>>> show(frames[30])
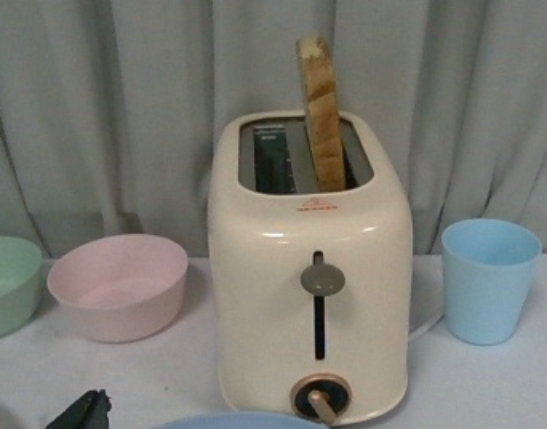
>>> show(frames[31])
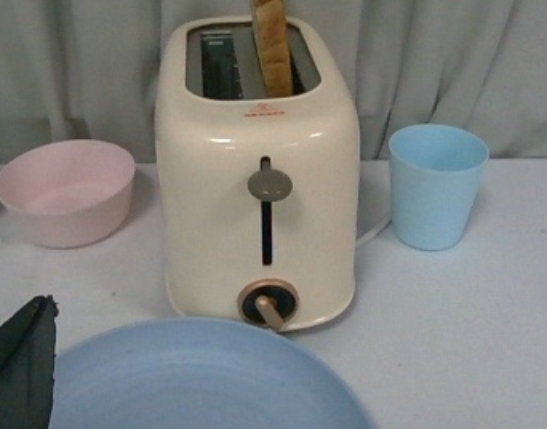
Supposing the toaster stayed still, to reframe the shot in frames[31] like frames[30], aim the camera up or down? up
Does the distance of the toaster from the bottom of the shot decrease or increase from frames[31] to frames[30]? decrease
